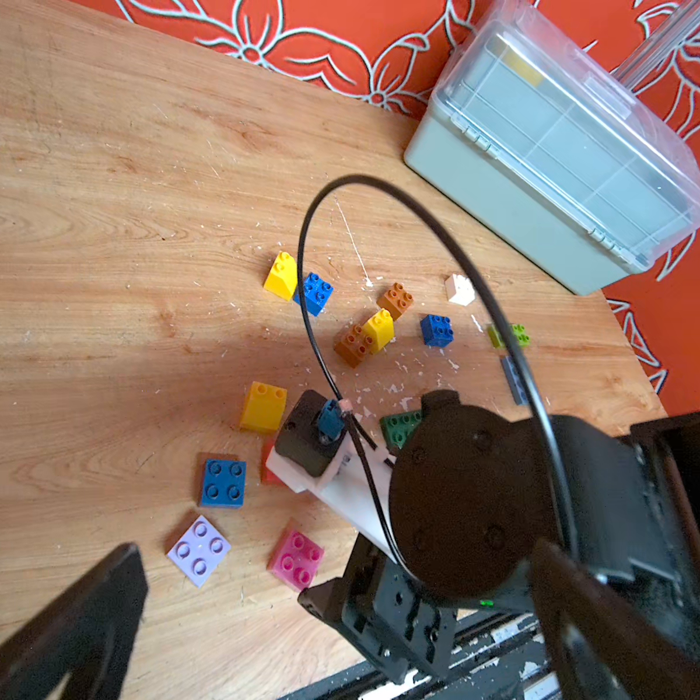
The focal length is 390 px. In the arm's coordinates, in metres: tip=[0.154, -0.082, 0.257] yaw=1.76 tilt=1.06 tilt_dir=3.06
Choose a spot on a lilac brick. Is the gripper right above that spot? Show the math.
Lilac brick: at (201, 548)
Where the gripper would land: (195, 576)
Error right in the image ≈ 0.001 m
Error up in the image ≈ 0.016 m
Image right, in the arm's axes = (cos(yaw), sin(yaw)) = (cos(1.76), sin(1.76)) = (-0.188, 0.982)
Image up, in the arm's axes = (-sin(yaw), cos(yaw)) = (-0.982, -0.188)
Move = error right × image right + error up × image up = 0.001 × (-0.188, 0.982) + 0.016 × (-0.982, -0.188) = (-0.016, -0.002) m
New position = tip + move = (0.154, -0.082) + (-0.016, -0.002) = (0.138, -0.084) m
Length of the move = √((-0.016)² + (-0.002)²) = 0.016 m
Lined up (within 0.02 m)? 0.016 < 0.02, so yes
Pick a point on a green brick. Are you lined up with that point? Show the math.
Green brick: at (392, 426)
Where the gripper would land: (195, 576)
Error right in the image ≈ 0.178 m
Error up in the image ≈ 0.127 m
Image right, in the arm's axes = (cos(yaw), sin(yaw)) = (cos(1.76), sin(1.76)) = (-0.188, 0.982)
Image up, in the arm's axes = (-sin(yaw), cos(yaw)) = (-0.982, -0.188)
Move = error right × image right + error up × image up = 0.178 × (-0.188, 0.982) + 0.127 × (-0.982, -0.188) = (-0.158, 0.151) m
New position = tip + move = (0.154, -0.082) + (-0.158, 0.151) = (-0.004, 0.069) m
Length of the move = √((-0.158)² + 0.151²) = 0.219 m
Lined up (within 0.02 m)? 0.219 ≥ 0.02, so no
